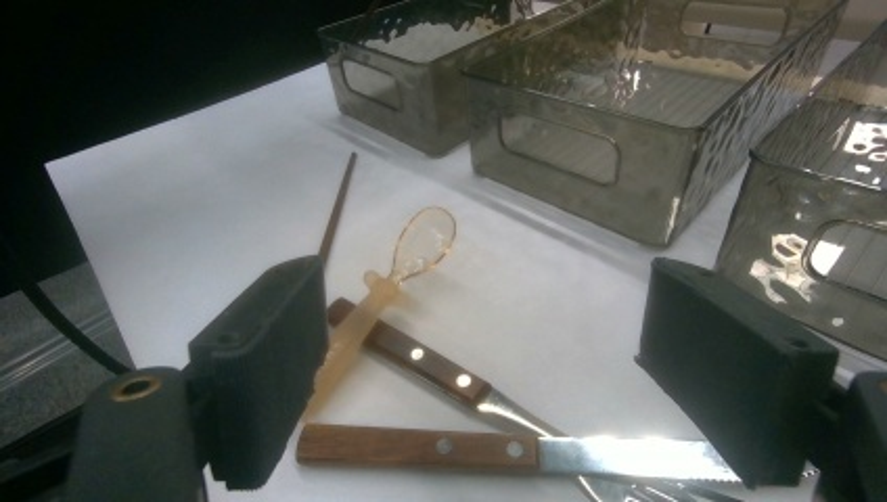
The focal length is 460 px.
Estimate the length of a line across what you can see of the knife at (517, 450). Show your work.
Physical size ≈ 1.3 cm
Edges: (517, 473), (518, 436)
Apparent size = √((518 - 517)² + (473 - 436)²) = 37 px
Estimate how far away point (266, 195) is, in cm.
35.4
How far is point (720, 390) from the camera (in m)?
0.08
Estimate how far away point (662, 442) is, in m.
0.18
